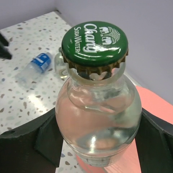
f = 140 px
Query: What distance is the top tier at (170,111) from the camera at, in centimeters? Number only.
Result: 26.4
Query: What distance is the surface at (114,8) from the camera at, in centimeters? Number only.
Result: 62.0
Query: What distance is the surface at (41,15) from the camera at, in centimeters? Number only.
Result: 87.4
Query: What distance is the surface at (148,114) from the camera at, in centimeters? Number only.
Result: 10.3
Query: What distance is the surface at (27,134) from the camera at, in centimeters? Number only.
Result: 7.2
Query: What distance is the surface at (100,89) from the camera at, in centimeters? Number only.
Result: 7.2
